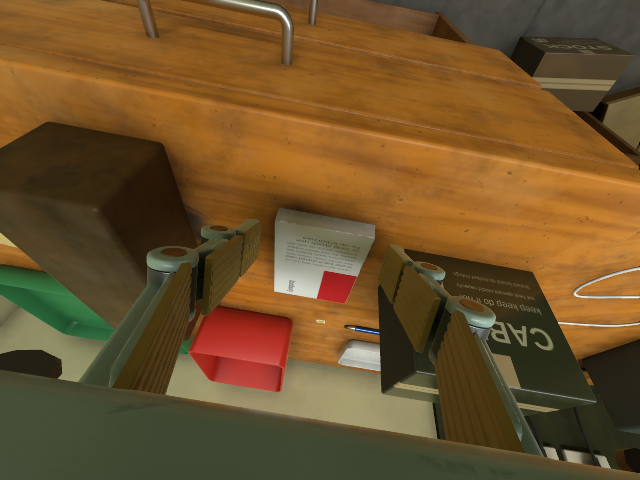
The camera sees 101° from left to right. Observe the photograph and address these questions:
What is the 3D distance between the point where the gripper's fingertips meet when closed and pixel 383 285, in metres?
0.053

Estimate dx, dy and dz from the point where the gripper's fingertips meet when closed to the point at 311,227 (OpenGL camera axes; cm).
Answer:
(-0.8, 2.5, -2.0)

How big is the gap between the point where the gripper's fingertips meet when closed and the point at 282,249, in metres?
0.059

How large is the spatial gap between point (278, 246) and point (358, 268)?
0.080 metres

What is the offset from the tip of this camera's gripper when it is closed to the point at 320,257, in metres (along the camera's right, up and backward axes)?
(0.000, -0.002, -0.049)

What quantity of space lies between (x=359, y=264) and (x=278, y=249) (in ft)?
0.256

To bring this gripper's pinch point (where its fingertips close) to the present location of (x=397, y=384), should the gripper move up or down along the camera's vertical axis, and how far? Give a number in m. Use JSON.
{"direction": "down", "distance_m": 0.098}

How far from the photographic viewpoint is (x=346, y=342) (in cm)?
42.8

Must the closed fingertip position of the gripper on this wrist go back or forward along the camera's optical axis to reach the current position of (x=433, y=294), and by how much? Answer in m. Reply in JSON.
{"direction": "back", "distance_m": 0.067}

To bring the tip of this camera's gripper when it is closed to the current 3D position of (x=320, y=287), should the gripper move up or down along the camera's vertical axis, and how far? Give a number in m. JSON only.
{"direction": "down", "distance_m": 0.038}

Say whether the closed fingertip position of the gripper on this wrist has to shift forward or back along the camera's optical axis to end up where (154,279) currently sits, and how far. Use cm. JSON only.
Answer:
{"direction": "back", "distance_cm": 8.6}

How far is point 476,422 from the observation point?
0.073 m

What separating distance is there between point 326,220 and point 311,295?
0.115m

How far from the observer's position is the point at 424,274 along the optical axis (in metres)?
0.164

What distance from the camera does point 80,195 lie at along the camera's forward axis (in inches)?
5.81

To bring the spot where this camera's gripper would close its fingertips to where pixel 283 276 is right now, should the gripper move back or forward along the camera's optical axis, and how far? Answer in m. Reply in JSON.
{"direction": "forward", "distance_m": 0.082}

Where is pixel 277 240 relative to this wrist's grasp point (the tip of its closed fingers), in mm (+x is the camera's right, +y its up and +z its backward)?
(-39, 14, -38)

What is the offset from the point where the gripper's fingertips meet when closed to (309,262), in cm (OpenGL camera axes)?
(-1.1, -0.7, -5.7)

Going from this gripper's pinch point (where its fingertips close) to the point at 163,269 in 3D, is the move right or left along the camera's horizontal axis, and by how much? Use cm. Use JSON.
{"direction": "left", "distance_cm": 6.8}

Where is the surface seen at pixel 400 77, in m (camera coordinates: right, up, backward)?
(0.078, 0.158, -0.255)
